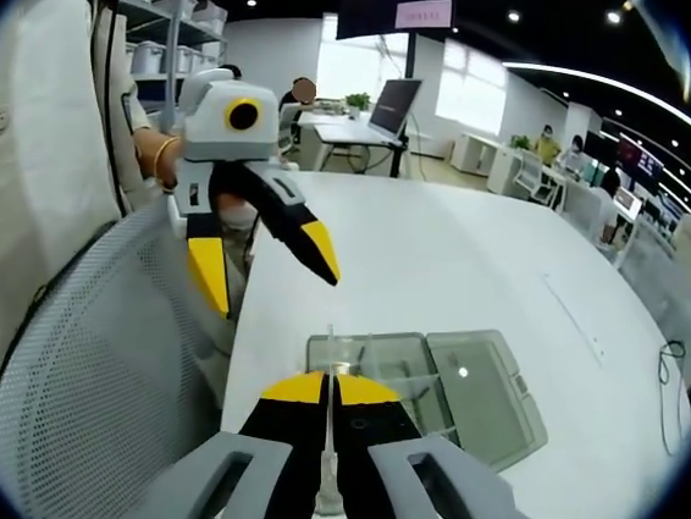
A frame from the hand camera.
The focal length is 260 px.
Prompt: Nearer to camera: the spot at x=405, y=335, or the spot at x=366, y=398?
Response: The spot at x=366, y=398 is nearer.

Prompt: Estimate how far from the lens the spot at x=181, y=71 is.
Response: Roughly 4.7 ft from the viewpoint.

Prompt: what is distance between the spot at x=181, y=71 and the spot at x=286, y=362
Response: approx 8.2 ft

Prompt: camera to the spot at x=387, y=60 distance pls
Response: It's 11.7 ft away.

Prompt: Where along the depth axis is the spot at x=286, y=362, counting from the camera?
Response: 0.8 ft.

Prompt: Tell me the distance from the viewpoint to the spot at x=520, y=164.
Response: Around 9.4 ft.

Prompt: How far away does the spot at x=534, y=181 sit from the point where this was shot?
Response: The spot at x=534, y=181 sits about 8.6 ft away.

